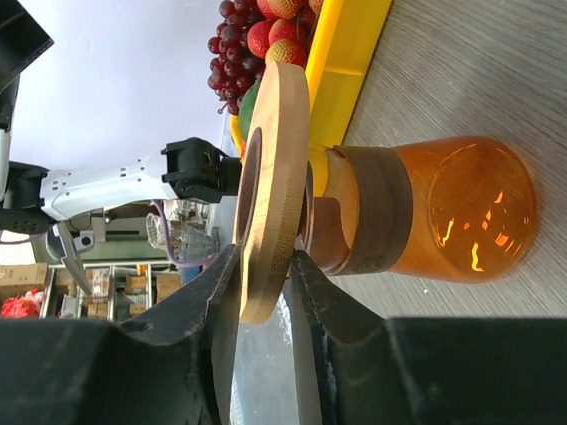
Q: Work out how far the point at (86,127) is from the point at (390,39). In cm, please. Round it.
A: About 72 centimeters
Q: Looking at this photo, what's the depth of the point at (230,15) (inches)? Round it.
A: About 18 inches
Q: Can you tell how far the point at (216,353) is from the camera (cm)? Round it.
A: About 9 centimeters
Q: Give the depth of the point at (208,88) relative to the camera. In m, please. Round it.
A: About 0.84 meters
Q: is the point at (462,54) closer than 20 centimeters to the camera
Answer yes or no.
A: No
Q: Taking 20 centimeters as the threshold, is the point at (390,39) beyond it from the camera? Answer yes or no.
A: Yes
